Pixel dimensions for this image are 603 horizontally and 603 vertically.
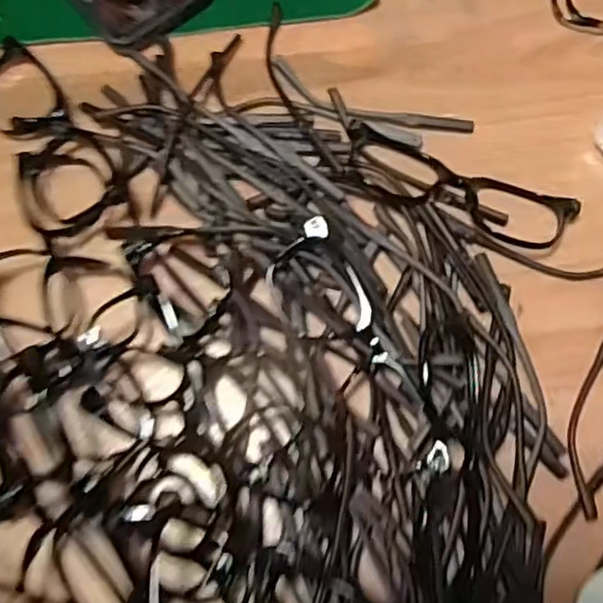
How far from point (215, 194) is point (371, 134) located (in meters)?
0.10

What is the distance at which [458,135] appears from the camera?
0.40 m

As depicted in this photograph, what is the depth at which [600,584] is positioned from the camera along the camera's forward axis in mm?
335

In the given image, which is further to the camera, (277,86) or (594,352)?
(277,86)

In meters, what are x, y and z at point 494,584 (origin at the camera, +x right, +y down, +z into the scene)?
(0.095, 0.136, 0.333)

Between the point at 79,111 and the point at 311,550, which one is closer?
the point at 311,550

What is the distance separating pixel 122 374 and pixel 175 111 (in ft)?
0.53

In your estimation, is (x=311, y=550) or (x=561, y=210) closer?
(x=311, y=550)

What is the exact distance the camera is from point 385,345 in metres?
0.35

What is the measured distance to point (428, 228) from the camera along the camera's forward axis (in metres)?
0.38

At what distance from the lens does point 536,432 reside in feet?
1.16

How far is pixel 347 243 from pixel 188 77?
0.15 meters

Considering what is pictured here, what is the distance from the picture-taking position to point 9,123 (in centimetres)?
40.4

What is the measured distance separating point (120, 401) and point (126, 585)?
0.09 m

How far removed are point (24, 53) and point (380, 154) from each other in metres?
0.23

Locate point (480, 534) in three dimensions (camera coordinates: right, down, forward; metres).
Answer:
(0.091, 0.115, 0.340)

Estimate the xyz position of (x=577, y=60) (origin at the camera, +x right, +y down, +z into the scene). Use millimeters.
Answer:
(179, -158, 414)

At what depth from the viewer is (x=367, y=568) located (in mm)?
339

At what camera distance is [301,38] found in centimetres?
42.2

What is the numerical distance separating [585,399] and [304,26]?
0.28m

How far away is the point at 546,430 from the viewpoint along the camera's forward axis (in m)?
0.36
